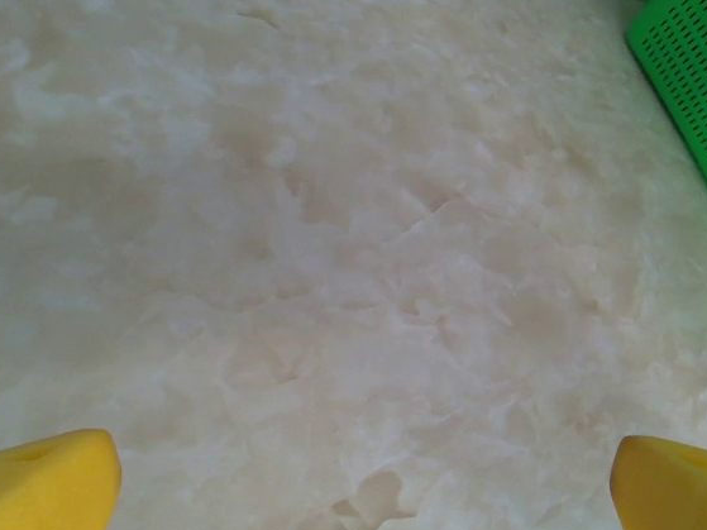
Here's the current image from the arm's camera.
Operator: Please verify whether the lens is less than 10 cm from the point at column 151, row 347. Return JSON.
Robot: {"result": false}
Operator: Estimate how far from the lens the point at column 366, row 314 is. I need it in centimetres. Return JSON.
Robot: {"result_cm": 28.6}
Operator: How far into the scene is the point at column 277, row 395, counting from the camera (centimetres)? Return JSON.
Robot: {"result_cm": 25.0}
Operator: The point at column 598, row 308 is how far from the camera (centimetres)? Return JSON.
Robot: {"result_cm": 36.1}
Operator: Which one is closer to the lens, the point at column 323, row 62 or the point at column 345, row 396, in this image? Return JSON.
Robot: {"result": "point at column 345, row 396"}
